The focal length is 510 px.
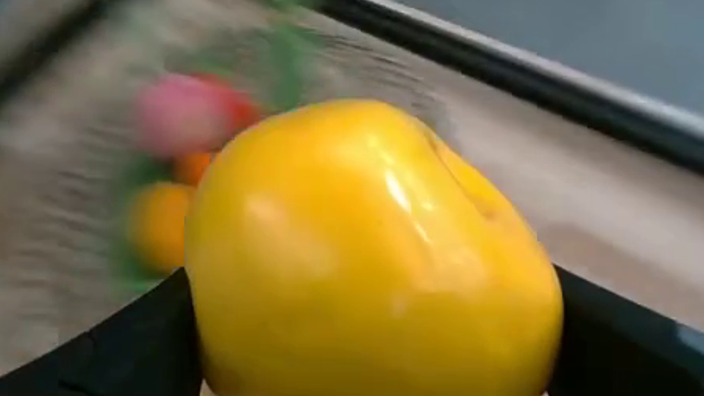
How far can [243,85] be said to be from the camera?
46.0 cm

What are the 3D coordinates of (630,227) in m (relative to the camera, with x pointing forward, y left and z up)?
(0.322, -0.170, -0.018)

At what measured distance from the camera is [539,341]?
0.272 ft

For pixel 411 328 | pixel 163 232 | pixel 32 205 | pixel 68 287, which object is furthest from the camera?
pixel 32 205

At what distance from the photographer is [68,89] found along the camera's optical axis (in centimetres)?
52.7

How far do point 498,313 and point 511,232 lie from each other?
0.016 metres

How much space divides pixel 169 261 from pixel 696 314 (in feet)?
1.050

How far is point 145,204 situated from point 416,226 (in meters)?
0.327

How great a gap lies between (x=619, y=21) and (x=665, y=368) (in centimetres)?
160.5

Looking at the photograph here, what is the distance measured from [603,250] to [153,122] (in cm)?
31.5

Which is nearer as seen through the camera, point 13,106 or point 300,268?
point 300,268

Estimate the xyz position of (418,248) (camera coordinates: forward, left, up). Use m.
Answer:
(0.077, -0.010, -0.008)

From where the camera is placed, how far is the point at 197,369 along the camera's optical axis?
9.2cm

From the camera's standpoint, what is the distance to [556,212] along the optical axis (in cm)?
33.8

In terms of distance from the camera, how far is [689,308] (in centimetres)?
29.3

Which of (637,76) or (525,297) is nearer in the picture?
(525,297)

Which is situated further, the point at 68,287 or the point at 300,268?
the point at 68,287

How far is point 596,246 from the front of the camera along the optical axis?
0.321 meters

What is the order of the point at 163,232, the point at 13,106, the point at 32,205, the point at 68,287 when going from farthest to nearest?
the point at 13,106 > the point at 32,205 > the point at 68,287 > the point at 163,232

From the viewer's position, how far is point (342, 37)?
0.462m

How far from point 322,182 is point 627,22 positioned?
1.598 metres

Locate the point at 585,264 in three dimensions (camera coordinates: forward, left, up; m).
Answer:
(0.317, -0.141, -0.040)

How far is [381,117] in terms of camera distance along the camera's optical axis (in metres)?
0.089
